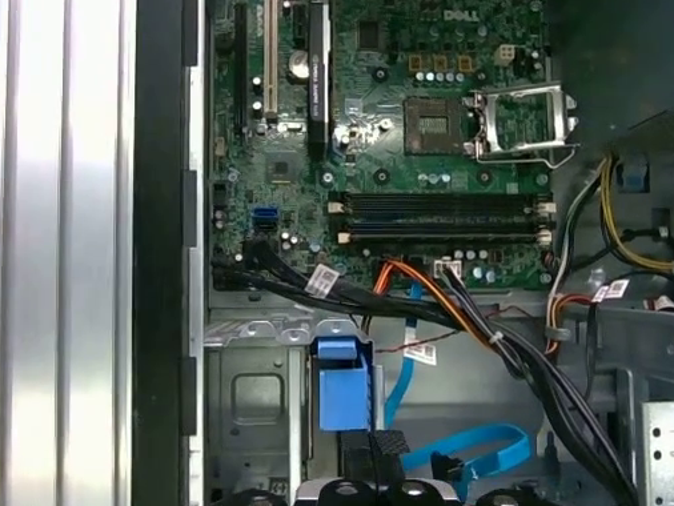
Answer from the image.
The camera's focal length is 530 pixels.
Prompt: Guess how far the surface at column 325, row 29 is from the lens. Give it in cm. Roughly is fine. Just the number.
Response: 31

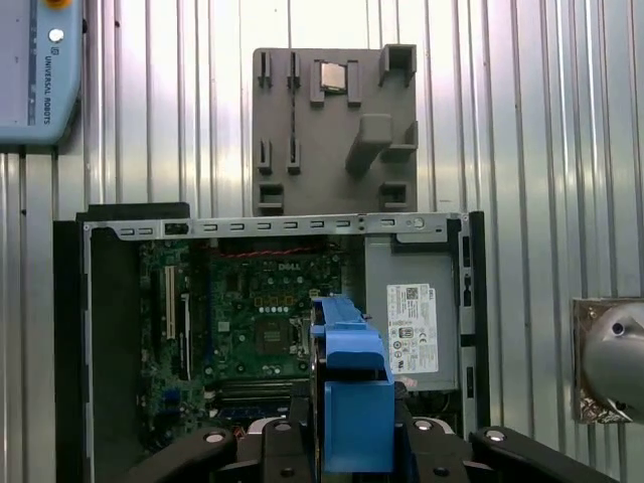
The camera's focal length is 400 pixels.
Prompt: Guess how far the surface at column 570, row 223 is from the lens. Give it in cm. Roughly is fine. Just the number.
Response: 52

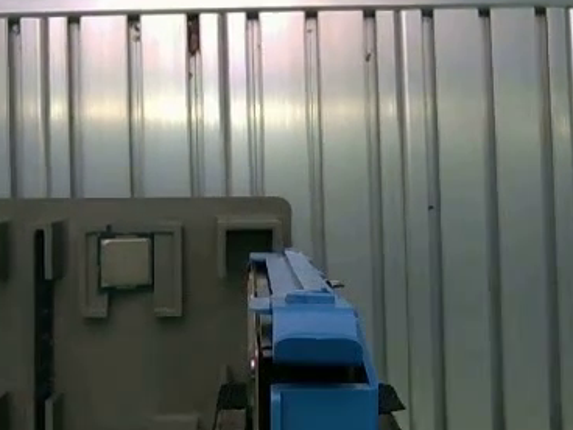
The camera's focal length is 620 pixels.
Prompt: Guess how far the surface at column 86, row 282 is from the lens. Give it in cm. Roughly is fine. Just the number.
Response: 39

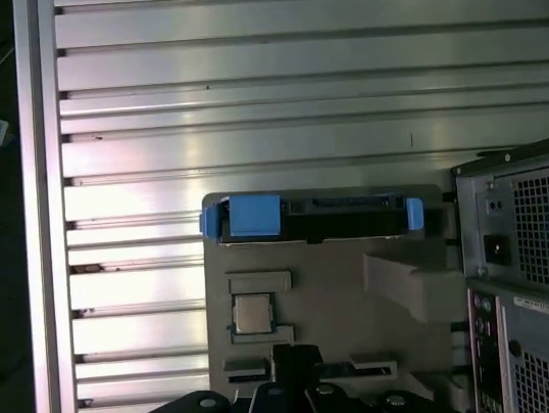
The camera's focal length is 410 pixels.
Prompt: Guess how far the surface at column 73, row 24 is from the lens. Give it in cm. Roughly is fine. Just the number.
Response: 37

